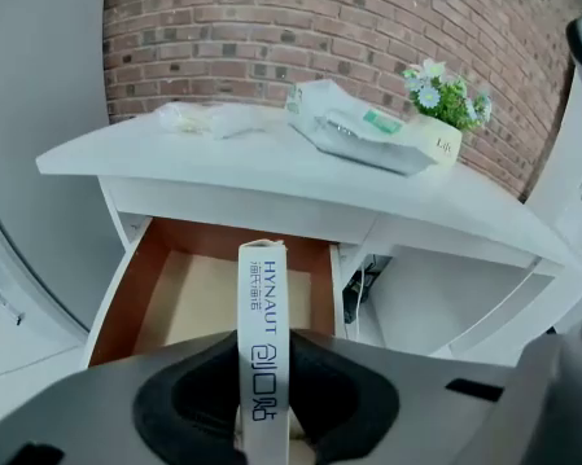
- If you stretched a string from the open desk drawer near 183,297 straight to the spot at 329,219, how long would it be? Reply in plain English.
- Straight-line distance, the open desk drawer near 183,297 to the spot at 329,219: 26.8 centimetres.
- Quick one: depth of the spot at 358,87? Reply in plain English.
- From the viewpoint of this photo, the spot at 358,87 is 56.2 centimetres away.
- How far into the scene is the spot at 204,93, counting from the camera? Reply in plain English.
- The depth at the spot at 204,93 is 52.2 centimetres.
